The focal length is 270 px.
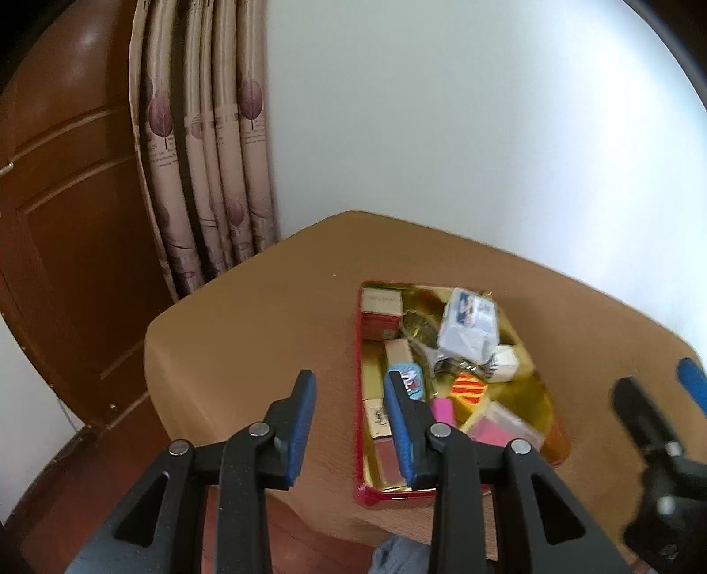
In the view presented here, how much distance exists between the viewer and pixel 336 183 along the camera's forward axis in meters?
0.703

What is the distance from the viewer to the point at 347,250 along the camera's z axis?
50.8cm

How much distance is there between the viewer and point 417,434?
77 millimetres

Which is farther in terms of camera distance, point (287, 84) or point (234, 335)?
point (287, 84)

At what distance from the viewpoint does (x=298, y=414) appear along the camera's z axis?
0.286 ft

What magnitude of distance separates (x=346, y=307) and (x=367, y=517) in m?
0.261

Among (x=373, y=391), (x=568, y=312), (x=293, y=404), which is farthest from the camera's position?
(x=568, y=312)

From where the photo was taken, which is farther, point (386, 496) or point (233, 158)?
point (233, 158)

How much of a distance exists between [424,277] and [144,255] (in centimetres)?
71.5

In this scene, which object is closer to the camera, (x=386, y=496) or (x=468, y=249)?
(x=386, y=496)

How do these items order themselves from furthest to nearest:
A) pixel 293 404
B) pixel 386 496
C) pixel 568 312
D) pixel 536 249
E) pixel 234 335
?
pixel 536 249
pixel 568 312
pixel 234 335
pixel 386 496
pixel 293 404

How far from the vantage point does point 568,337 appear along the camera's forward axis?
0.330m

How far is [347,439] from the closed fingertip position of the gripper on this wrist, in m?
0.125

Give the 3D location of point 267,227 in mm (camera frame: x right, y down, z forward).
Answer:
(-272, -248, 851)

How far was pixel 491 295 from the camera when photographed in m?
0.413

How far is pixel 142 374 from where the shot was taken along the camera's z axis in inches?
29.82

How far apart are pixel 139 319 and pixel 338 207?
2.355ft

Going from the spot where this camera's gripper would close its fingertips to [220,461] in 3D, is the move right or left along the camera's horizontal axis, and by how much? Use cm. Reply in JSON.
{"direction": "left", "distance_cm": 4.0}

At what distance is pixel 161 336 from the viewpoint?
30.7 cm

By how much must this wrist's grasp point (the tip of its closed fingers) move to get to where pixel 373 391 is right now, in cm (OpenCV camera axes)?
(2.3, 5.3, 12.6)

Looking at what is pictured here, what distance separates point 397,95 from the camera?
48.2 cm

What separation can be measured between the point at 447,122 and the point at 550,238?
0.346 m

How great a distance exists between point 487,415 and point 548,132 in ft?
1.810

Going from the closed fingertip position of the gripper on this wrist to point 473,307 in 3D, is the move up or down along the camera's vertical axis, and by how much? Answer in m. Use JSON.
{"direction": "up", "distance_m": 0.029}

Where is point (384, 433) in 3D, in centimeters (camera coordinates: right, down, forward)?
(2.7, 10.3, 19.4)

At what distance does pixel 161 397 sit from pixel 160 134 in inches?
22.95

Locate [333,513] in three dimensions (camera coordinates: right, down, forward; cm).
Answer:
(-1.3, 17.1, 17.2)
